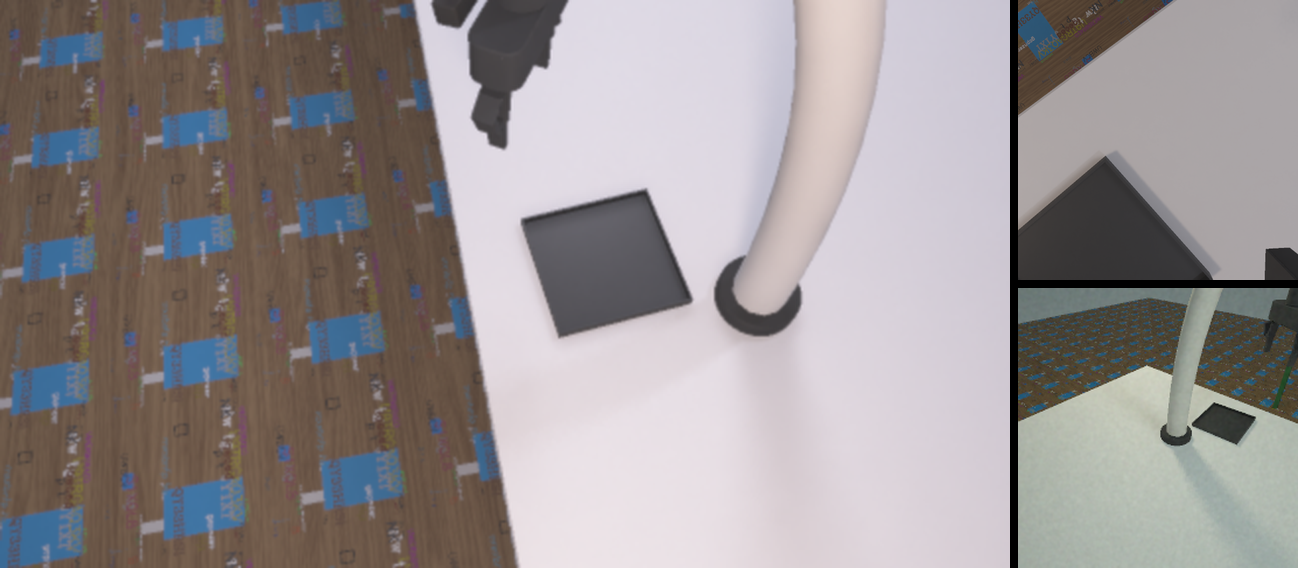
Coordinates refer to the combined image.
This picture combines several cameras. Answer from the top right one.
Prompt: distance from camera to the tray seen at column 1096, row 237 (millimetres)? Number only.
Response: 304

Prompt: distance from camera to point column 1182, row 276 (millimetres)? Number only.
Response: 321

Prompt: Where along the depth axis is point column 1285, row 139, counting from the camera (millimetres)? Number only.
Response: 314

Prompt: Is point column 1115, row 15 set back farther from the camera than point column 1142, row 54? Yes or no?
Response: yes

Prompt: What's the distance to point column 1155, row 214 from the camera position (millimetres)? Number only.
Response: 300

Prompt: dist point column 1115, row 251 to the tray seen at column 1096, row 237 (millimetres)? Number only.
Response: 22

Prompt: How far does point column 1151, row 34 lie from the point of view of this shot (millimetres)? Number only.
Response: 284

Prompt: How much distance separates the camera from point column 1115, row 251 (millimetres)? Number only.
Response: 309

